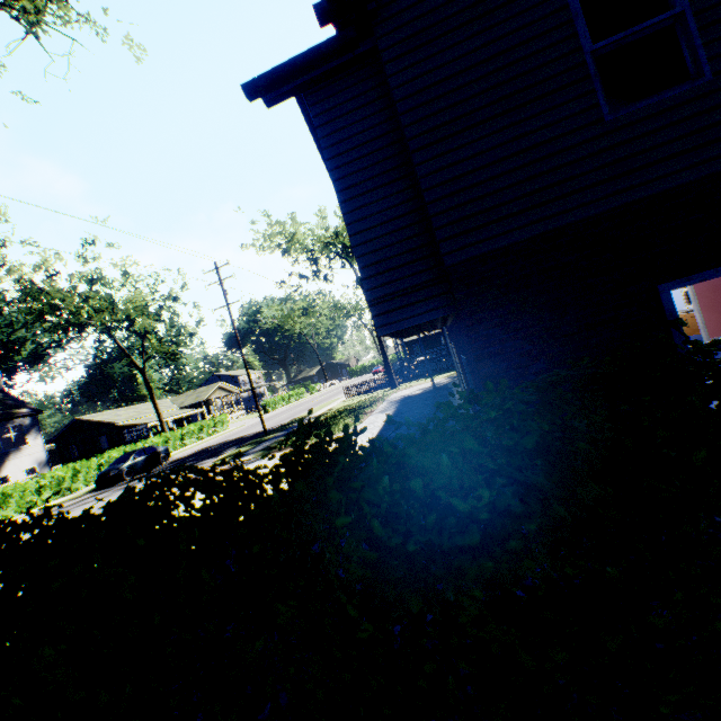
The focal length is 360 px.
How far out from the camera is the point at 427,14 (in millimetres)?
4367

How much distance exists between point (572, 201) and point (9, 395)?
4505 cm

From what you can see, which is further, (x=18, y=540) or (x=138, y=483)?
(x=138, y=483)

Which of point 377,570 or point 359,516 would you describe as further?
point 359,516

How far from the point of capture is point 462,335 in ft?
17.4

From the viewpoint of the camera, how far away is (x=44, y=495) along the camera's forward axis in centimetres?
2197

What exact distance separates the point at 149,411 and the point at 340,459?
56.9 m

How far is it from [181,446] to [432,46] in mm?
36096

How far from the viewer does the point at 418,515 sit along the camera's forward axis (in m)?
1.36

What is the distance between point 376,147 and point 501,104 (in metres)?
1.68

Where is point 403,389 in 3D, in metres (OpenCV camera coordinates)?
(3.32, 2.20, 27.59)

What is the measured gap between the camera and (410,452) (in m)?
1.68

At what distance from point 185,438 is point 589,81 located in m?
37.6

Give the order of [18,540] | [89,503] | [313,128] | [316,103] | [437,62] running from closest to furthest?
[18,540] → [437,62] → [316,103] → [313,128] → [89,503]

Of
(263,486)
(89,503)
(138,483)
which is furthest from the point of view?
(138,483)

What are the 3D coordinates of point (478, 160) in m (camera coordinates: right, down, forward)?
(1.41, -2.40, 4.33)

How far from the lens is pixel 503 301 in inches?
171

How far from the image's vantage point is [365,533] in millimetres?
1341

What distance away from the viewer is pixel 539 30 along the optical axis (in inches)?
162

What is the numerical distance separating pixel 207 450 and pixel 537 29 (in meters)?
27.7

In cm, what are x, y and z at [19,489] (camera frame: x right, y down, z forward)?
(-1976, 748, 2091)

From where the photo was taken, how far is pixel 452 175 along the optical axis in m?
4.40

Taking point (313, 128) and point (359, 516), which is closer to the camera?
point (359, 516)
